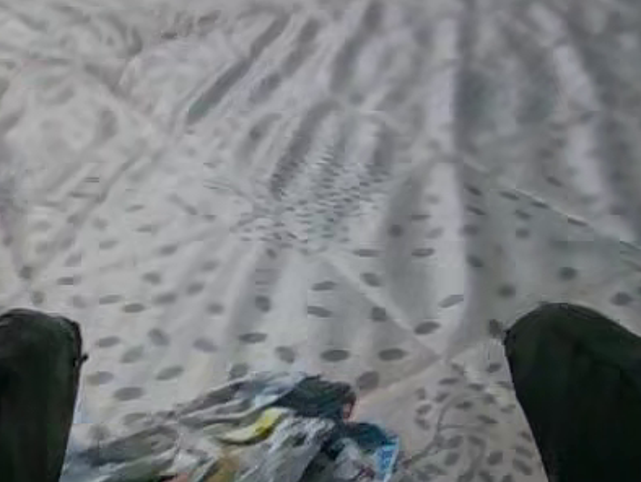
What's the depth to the surface at (402,290)?
23.1 cm
i need the depth for the surface at (21,381)
7.3 cm
The surface at (484,44) closer than the surface at (70,381)?
No
Going by depth from the camera, is the surface at (156,127) the nearer one relative to the surface at (335,173)?
No
Not the pixel distance, the real one: how far is the surface at (472,78) from the surface at (402,290)?
22.0 cm
